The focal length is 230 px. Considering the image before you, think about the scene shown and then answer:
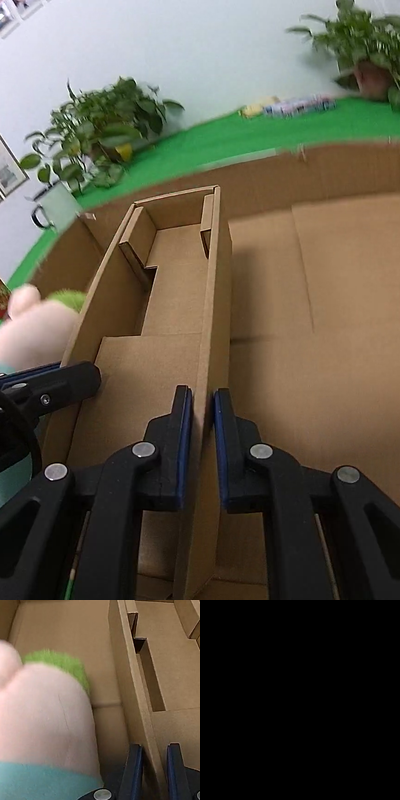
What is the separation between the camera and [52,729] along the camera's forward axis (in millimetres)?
113

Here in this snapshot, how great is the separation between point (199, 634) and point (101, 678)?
0.337ft

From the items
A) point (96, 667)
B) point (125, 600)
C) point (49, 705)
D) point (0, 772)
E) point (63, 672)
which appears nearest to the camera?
point (0, 772)

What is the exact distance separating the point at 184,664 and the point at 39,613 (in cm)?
20.2

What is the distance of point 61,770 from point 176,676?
0.12 metres

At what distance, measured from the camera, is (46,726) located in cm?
11.2

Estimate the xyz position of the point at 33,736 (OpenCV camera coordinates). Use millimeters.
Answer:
(-33, 17, 108)

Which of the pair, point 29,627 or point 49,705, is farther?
point 29,627

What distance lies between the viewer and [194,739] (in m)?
0.14

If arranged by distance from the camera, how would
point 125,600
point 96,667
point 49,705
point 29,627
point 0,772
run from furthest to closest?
point 29,627 > point 96,667 > point 125,600 > point 49,705 > point 0,772

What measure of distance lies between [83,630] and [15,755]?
0.19 m

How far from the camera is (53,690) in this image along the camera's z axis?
12.7 cm

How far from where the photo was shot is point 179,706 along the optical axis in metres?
0.16

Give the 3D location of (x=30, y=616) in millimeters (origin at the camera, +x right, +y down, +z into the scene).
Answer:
(-96, -107, 282)

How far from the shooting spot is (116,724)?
0.668ft

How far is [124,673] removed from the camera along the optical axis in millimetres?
160

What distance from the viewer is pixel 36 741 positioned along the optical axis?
0.352ft

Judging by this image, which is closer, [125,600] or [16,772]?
[16,772]

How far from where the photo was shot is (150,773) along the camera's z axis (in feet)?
0.40

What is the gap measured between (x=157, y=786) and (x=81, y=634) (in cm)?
19.6

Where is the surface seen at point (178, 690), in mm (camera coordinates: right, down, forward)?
(60, -7, 169)

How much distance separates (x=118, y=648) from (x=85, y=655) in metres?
0.07

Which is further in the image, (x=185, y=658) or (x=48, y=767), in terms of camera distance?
(x=185, y=658)
